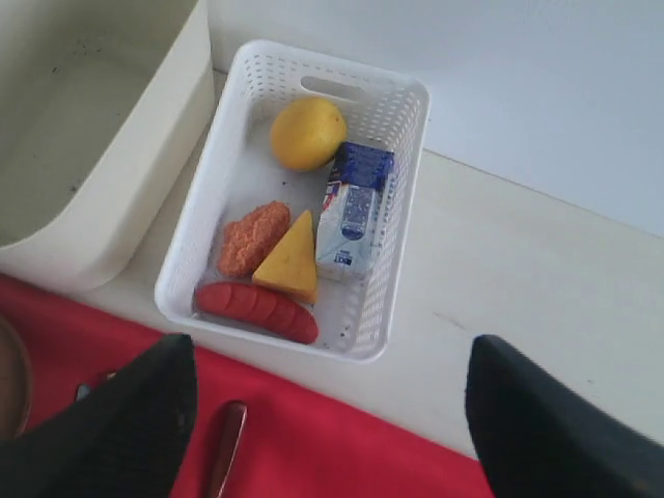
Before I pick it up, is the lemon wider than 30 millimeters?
yes
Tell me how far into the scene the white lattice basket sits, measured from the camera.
406 millimeters
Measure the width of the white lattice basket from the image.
146 millimeters
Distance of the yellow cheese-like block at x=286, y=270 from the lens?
378 millimeters
